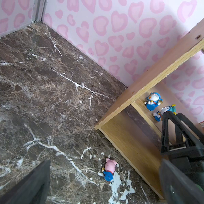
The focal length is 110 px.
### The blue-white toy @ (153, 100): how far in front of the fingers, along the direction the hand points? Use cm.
Roughly 18.2cm

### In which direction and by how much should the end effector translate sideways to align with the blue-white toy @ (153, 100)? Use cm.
Right 11.4cm

